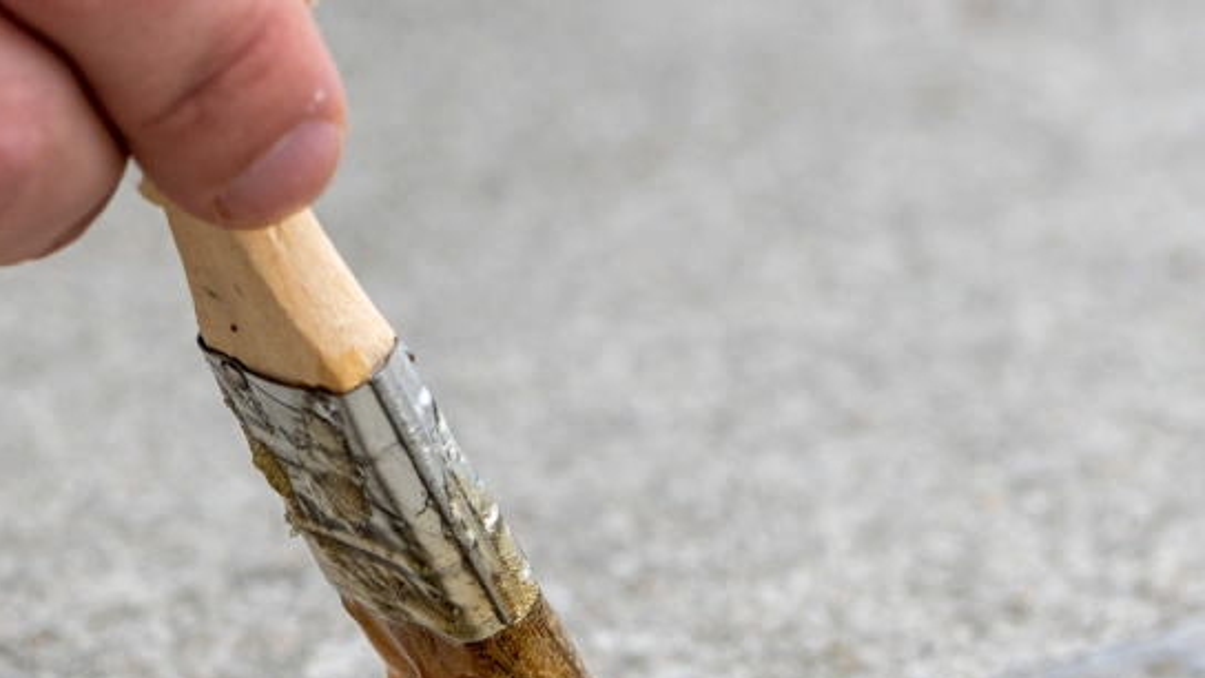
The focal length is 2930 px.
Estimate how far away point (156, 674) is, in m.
0.36
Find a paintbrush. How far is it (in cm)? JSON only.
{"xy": [395, 504], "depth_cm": 25.6}
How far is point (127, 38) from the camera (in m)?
0.23
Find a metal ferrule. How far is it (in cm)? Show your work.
Pixel: (384, 497)
Edge pixels: (207, 346), (512, 621)
Size in the image = sqrt((512 - 207)^2 + (621 - 346)^2) = 411 px
True size ≈ 3.6 cm
Depth = focal length * true size / size in the image = 2930 * 3.6 / 411 = 25.7 cm
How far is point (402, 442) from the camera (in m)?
0.25
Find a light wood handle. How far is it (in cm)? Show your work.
Pixel: (282, 302)
Edge pixels: (147, 191), (377, 366)
Size in the image = sqrt((377 - 147)^2 + (366 - 191)^2) = 289 px
True size ≈ 2.5 cm
Depth = focal length * true size / size in the image = 2930 * 2.5 / 289 = 25.3 cm
